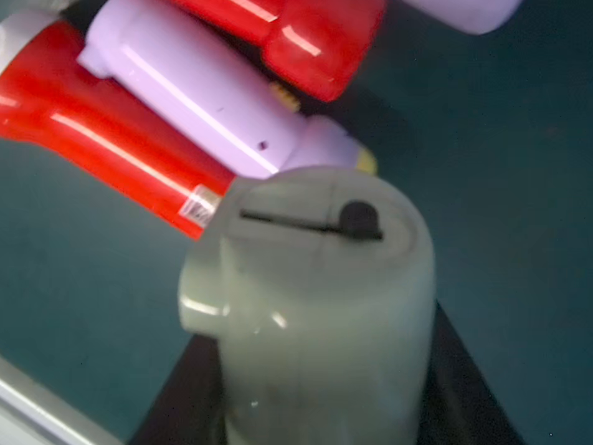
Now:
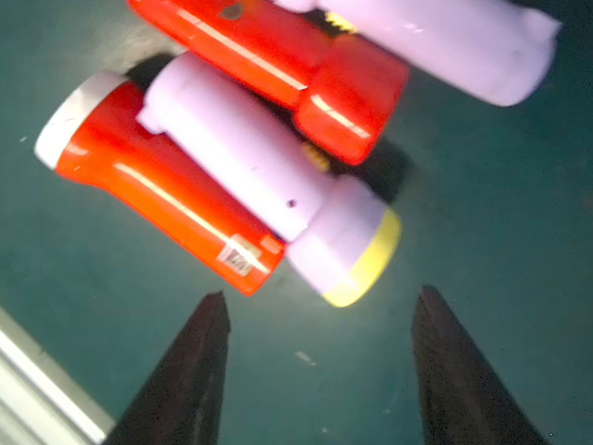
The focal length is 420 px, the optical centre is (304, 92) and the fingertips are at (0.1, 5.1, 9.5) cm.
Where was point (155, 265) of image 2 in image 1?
[102, 231]
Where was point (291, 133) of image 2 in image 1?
[259, 72]
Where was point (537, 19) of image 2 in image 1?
out of view
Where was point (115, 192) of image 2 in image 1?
[54, 147]
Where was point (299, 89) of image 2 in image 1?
[268, 21]
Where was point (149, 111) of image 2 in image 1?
[92, 50]
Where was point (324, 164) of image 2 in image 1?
[295, 104]
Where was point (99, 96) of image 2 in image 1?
[27, 36]
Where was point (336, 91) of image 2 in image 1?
[309, 21]
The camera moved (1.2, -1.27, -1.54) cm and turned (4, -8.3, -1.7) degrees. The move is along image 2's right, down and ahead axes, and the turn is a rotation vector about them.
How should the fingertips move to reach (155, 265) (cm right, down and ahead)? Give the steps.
Match in image 1: (102, 231)
Lens distortion: small, but non-square pixels can throw off triangulation
Depth ≈ 23.8 cm
Right of the camera ≈ -8.5 cm
Down from the camera ≈ 9.2 cm
Offset = (right, down, depth) − fingertips = (-8.5, 9.2, 23.8) − (0.1, 5.1, 9.5) = (-8.6, 4.1, 14.3) cm
Would closing now pinch that exact spot? no
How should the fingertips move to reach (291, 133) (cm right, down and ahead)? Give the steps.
Match in image 1: (259, 72)
Lens distortion: small, but non-square pixels can throw off triangulation
Depth ≈ 19.2 cm
Right of the camera ≈ -0.6 cm
Down from the camera ≈ 1.7 cm
Offset = (right, down, depth) − fingertips = (-0.6, 1.7, 19.2) − (0.1, 5.1, 9.5) = (-0.7, -3.4, 9.7) cm
Would closing now pinch that exact spot? no
